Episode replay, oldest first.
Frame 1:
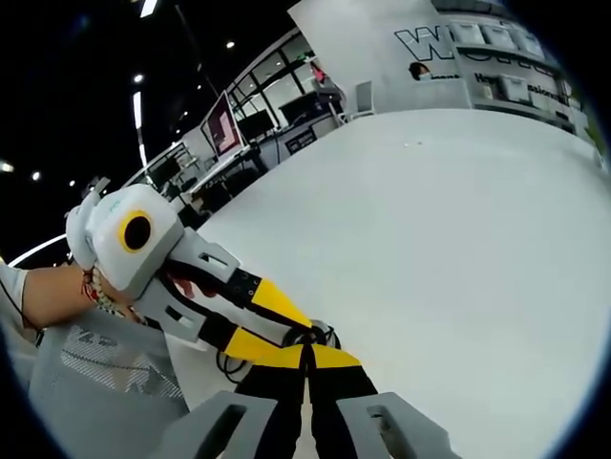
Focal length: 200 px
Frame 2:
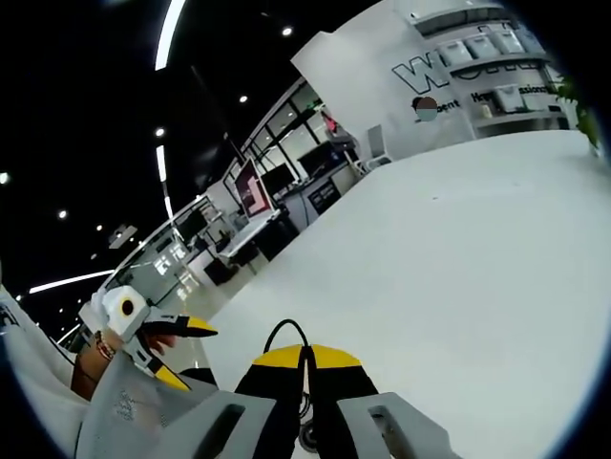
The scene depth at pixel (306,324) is 0.3 meters.
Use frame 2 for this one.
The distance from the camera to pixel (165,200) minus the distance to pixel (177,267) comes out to -0.6 meters.
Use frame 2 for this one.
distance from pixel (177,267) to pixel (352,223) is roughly 5.3 meters
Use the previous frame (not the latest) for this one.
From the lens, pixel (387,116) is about 0.7 meters away.
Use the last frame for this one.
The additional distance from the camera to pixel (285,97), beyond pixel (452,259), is 2.7 meters.
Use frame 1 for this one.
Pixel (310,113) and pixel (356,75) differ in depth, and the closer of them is pixel (356,75).
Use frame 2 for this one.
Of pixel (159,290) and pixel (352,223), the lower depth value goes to pixel (352,223).
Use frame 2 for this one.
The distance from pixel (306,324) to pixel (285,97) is 3.9 meters.
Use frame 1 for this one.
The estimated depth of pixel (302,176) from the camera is 0.5 meters.
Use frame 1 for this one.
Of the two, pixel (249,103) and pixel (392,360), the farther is pixel (249,103).
